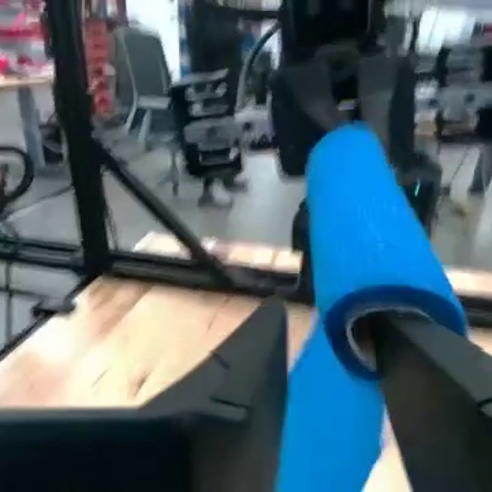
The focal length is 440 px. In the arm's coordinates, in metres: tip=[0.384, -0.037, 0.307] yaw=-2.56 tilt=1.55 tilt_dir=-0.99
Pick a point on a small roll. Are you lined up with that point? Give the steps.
Small roll: at (377, 268)
Spot straight below the gripper: (329, 317)
Error right in the image ≈ 0.008 m
Error up in the image ≈ -0.009 m (measured parallel to the ground, though from here the point appears above the landing spot)
Image right, in the arm's axes = (cos(yaw), sin(yaw)) = (cos(-2.56), sin(-2.56)) = (-0.836, -0.549)
Image up, in the arm's axes = (-sin(yaw), cos(yaw)) = (0.549, -0.836)
Move = error right · image right + error up · image up = 0.008 · (-0.836, -0.549) + (-0.009) · (0.549, -0.836) = (-0.012, 0.003) m
Target = tip + move = (0.384, -0.037) + (-0.012, 0.003) = (0.372, -0.034) m
Distance to move = √((-0.012)² + 0.003²) = 0.012 m
Lined up (within 0.02 m)? 0.012 < 0.02, so yes
